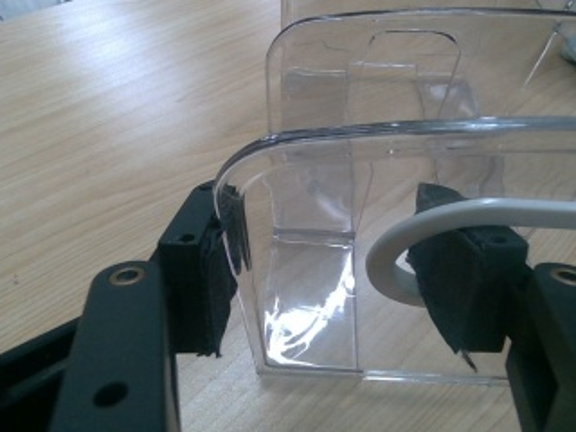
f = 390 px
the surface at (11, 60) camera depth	33.4 cm
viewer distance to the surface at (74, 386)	5.3 cm
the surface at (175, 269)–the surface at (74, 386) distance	3.0 cm
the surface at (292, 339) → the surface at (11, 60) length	33.5 cm
